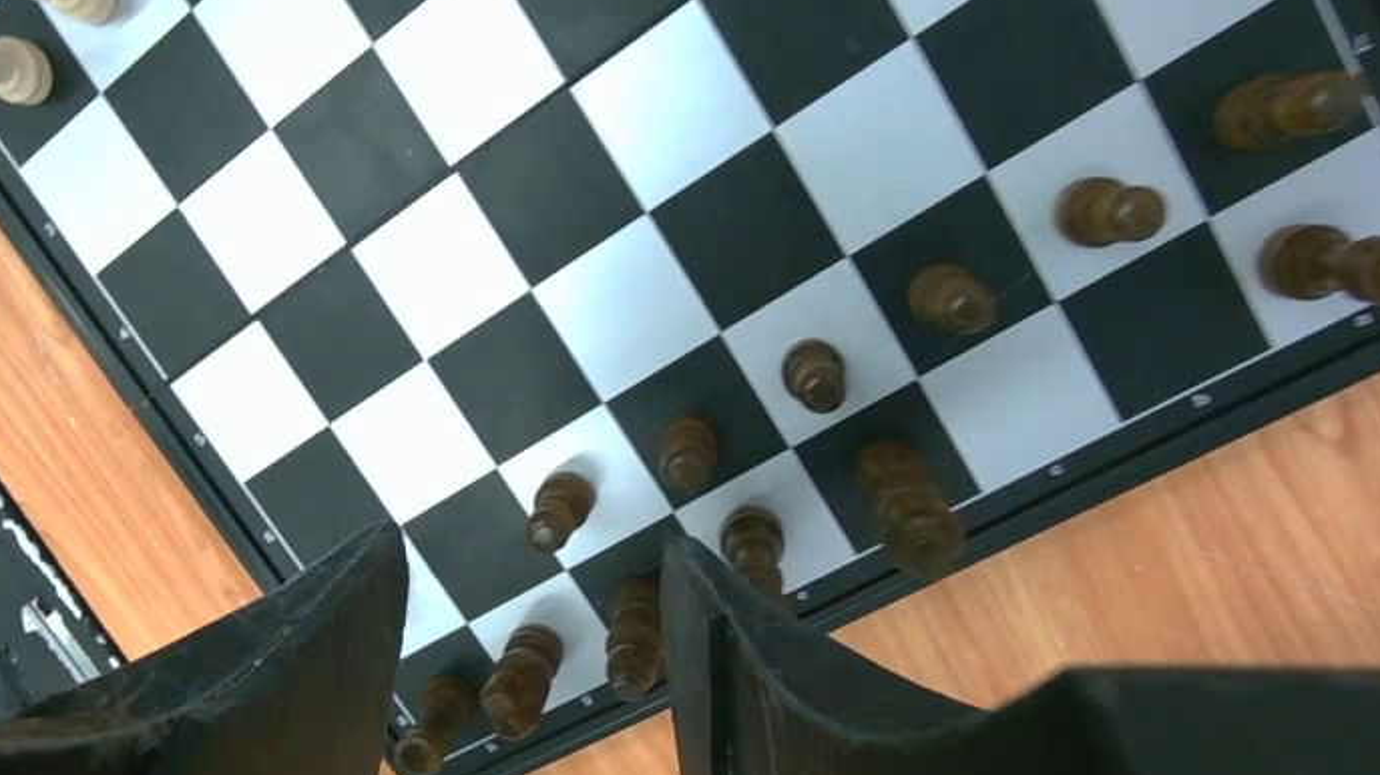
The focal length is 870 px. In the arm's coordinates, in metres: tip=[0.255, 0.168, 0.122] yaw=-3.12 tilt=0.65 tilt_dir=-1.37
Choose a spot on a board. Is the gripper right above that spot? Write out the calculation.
Board: at (444, 219)
Going straight down, the gripper lands at: (589, 433)
Error right in the picture ≈ -0.038 m
Error up in the picture ≈ 0.057 m
Picture right, in the arm's axes = (cos(yaw), sin(yaw)) = (cos(-3.12), sin(-3.12)) = (-1.000, -0.022)
Picture up, in the arm's axes = (-sin(yaw), cos(yaw)) = (0.022, -1.000)
Move = error right · picture right + error up · picture up = -0.038 · (-1.000, -0.022) + 0.057 · (0.022, -1.000) = (0.039, -0.056) m
Target = tip + move = (0.255, 0.168) + (0.039, -0.056) = (0.294, 0.112) m
Length of the move = √(0.039² + (-0.056)²) = 0.068 m
Lined up (within 0.02 m)? 0.068 ≥ 0.02, so no
